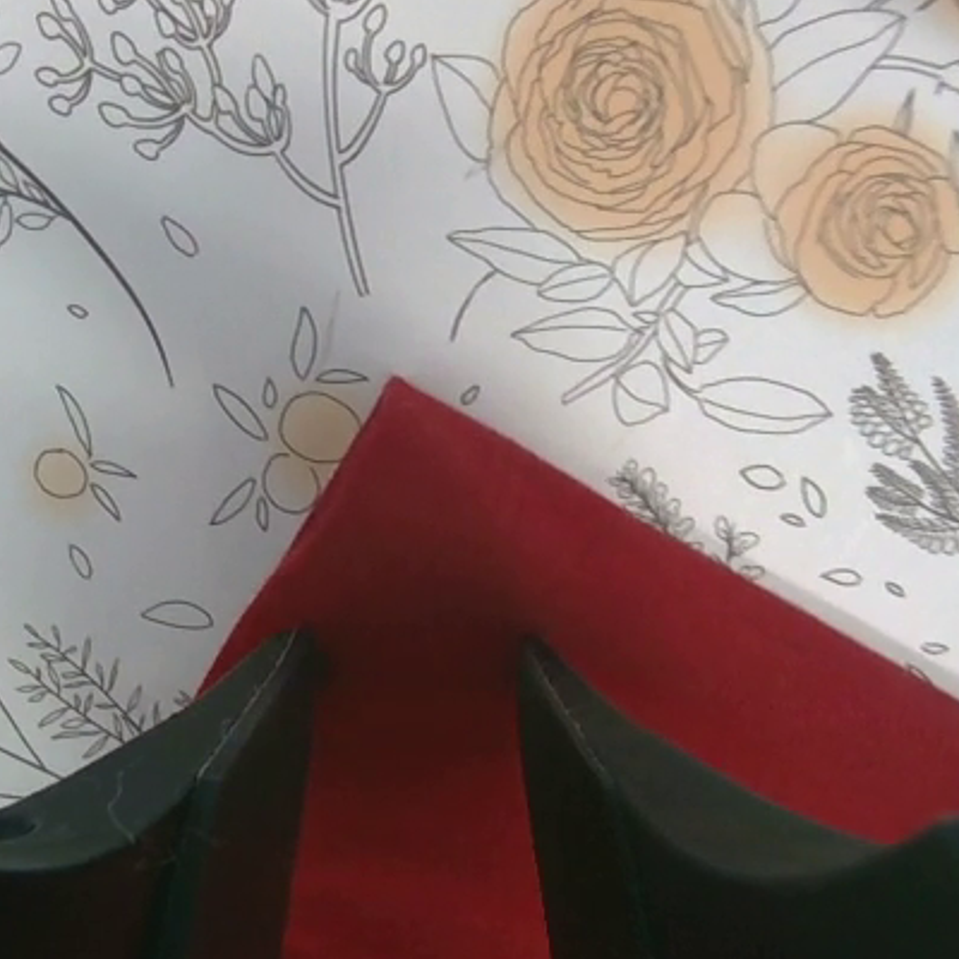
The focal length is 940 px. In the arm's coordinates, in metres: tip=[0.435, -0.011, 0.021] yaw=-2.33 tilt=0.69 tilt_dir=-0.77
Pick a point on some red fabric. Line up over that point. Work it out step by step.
Red fabric: pixel (447, 547)
Where the gripper would land: (406, 659)
Gap right in the picture: about 0.007 m
Gap up in the picture: about 0.019 m
Picture right, in the arm's axes = (cos(yaw), sin(yaw)) = (cos(-2.33), sin(-2.33)) = (-0.688, -0.725)
Picture up, in the arm's axes = (-sin(yaw), cos(yaw)) = (0.725, -0.688)
Move = gap right * picture right + gap up * picture up = 0.007 * (-0.688, -0.725) + 0.019 * (0.725, -0.688) = (0.009, -0.018) m
Target = tip + move = (0.435, -0.011) + (0.009, -0.018) = (0.444, -0.029) m
Distance to move = sqrt(0.009^2 + (-0.018)^2) = 0.02012 m
Lined up before moving (within 0.02 m)? 0.02012 >= 0.02, so no
